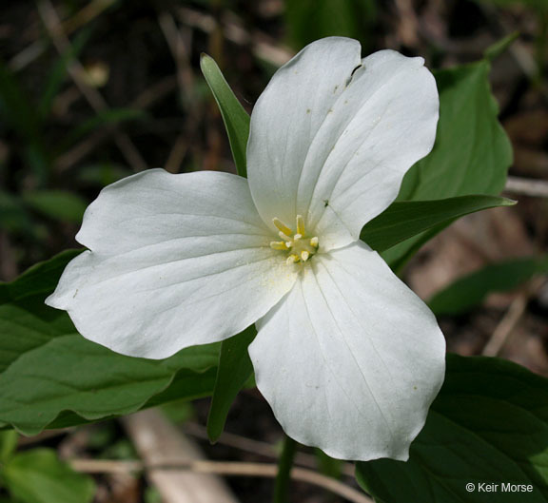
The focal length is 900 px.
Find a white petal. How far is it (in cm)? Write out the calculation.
Position in the image: (171, 264)
Edge pixels: (48, 299), (270, 236)
Apparent size = sqrt((270 - 48)**2 + (299 - 236)**2) = 231 px
Physical size ~ 4.9 cm
Distance = focal length * physical size / apparent size = 900 * 4.9 / 231 = 19.1 cm
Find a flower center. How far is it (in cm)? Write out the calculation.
Position in the image: (295, 241)
Edge pixels: (272, 219), (309, 258)
Apparent size = sqrt((309 - 272)**2 + (258 - 219)**2) = 54 px
Physical size ~ 1.2 cm
Distance = focal length * physical size / apparent size = 900 * 1.2 / 54 = 20.0 cm
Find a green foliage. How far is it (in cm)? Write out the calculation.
Position in the image: (459, 149)
Edge pixels: (400, 267), (489, 66)
Apparent size = sqrt((489 - 400)**2 + (267 - 66)**2) = 220 px
Physical size ~ 5.9 cm
Distance = focal length * physical size / apparent size = 900 * 5.9 / 220 = 24.1 cm
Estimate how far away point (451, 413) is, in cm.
21.4
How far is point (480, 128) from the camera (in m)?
0.243
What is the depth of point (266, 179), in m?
0.197
